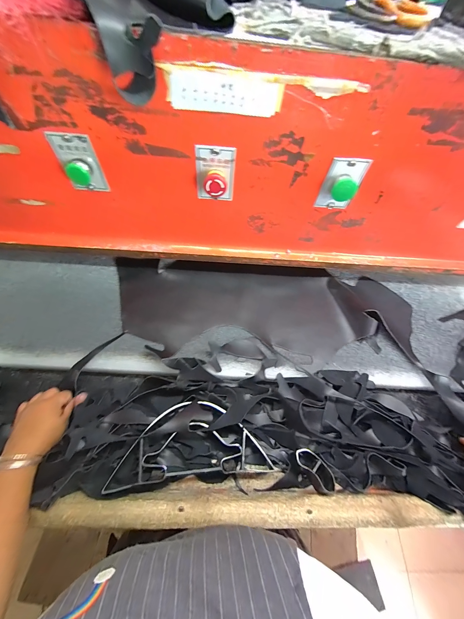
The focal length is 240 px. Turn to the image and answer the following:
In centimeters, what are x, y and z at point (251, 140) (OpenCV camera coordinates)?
(2.9, -24.8, 35.4)

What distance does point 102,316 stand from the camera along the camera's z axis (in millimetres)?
525

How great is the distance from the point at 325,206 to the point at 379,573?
166.1 cm

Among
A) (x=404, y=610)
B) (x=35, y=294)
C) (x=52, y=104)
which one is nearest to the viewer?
(x=52, y=104)

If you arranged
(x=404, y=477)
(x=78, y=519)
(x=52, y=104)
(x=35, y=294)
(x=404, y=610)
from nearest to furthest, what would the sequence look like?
(x=52, y=104) → (x=78, y=519) → (x=404, y=477) → (x=35, y=294) → (x=404, y=610)

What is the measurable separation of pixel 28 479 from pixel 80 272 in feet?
1.326

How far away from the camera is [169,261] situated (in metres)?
0.604

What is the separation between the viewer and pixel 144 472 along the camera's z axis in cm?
39.0

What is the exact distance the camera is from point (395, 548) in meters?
1.179

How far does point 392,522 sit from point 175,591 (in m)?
0.370

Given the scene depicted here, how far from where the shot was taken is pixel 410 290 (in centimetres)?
61.9

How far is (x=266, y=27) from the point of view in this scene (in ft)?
0.924

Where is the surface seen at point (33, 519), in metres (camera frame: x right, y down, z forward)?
(-0.281, 0.296, 0.342)

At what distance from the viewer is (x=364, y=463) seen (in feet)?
1.382

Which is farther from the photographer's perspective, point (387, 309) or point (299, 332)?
point (387, 309)

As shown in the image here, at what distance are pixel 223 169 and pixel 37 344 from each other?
49.1cm

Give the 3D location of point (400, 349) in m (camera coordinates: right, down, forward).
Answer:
(0.375, 0.089, 0.537)

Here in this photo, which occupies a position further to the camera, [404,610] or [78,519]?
[404,610]

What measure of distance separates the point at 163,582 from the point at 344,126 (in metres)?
0.537

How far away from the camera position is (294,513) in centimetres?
38.1

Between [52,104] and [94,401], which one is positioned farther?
[94,401]

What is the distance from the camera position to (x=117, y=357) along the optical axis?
480 millimetres

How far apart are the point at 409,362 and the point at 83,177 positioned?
717 mm
